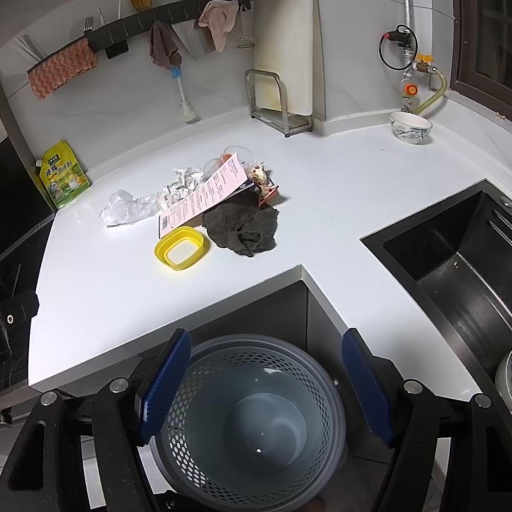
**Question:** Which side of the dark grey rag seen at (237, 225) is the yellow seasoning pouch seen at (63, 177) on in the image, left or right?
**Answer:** left

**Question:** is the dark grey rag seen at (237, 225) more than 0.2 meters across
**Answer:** No

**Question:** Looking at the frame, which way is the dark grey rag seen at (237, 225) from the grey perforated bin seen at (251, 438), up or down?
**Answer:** up

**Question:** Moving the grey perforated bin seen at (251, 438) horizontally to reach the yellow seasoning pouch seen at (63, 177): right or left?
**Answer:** left

